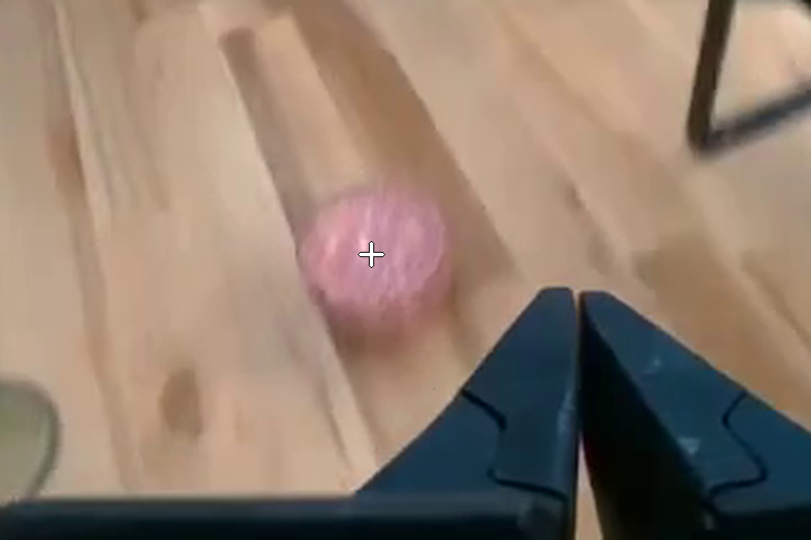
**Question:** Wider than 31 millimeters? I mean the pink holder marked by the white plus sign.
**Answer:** Yep.

